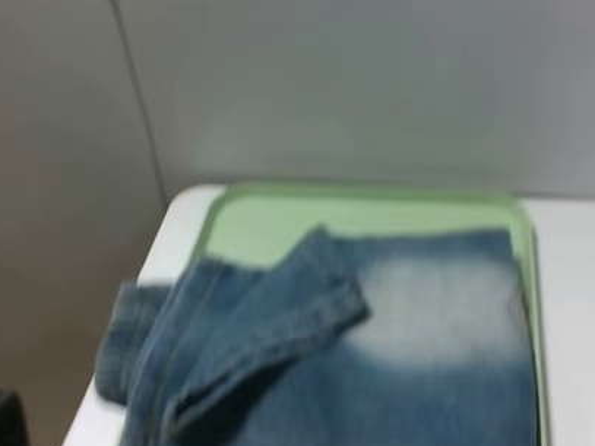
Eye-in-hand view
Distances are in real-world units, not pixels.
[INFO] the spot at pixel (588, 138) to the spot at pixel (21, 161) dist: 518 millimetres
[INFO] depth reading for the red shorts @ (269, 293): not found
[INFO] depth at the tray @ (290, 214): 736 millimetres
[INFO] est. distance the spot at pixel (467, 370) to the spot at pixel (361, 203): 210 millimetres
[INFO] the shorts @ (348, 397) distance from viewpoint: 549 millimetres
